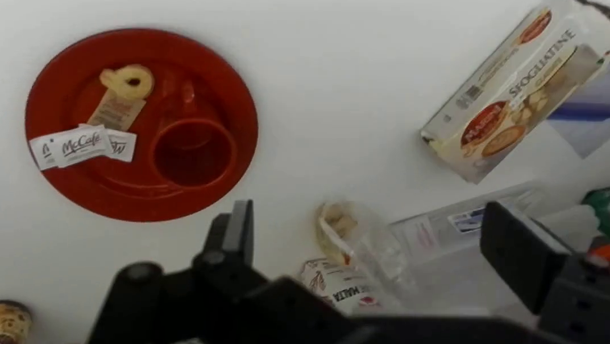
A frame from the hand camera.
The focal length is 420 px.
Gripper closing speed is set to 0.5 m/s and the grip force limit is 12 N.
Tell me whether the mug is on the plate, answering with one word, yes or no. Yes
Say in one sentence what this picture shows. A robot gripper is over a white surface that holds a red plate with a red mug and small items on it, along with several food packages.
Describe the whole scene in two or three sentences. A red plate on a white surface holds a red mug, a ring-shaped biscuit and some small paper packets, including one marked McCafé. To the right are a Sfogliatine package and some clear plastic packaging. Dark gripper parts cover much of the bottom edge.
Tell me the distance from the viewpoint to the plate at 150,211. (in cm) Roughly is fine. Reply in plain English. Somewhere near 54 cm.
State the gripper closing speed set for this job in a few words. 0.5 m/s
